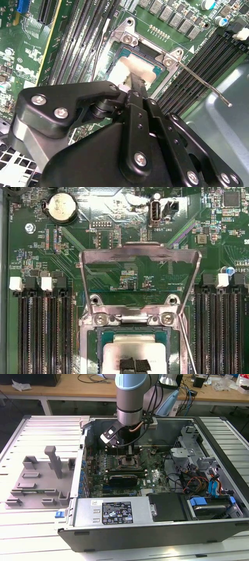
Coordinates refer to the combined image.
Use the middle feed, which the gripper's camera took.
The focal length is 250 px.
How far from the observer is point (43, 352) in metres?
0.17

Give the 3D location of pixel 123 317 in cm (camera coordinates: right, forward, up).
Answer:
(-0.1, 17.1, -2.6)

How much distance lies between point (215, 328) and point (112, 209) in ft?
0.37

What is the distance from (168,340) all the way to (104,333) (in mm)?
45

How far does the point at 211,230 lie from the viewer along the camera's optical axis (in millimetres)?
179

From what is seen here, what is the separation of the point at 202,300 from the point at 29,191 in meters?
0.15

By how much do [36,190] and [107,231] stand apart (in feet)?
0.20

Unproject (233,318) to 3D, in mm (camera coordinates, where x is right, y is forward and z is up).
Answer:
(77, 174, -27)

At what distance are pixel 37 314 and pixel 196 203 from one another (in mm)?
140

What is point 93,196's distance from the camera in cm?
17.7

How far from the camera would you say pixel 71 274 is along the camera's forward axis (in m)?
0.18

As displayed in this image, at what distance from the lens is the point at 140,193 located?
0.584 ft

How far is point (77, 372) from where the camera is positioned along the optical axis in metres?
0.17

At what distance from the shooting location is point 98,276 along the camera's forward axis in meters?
0.18

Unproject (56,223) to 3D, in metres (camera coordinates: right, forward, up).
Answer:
(-0.049, 0.175, 0.041)

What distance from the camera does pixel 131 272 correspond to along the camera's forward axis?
17.7 cm

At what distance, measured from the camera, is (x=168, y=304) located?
174 millimetres

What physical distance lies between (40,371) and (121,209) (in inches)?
5.12
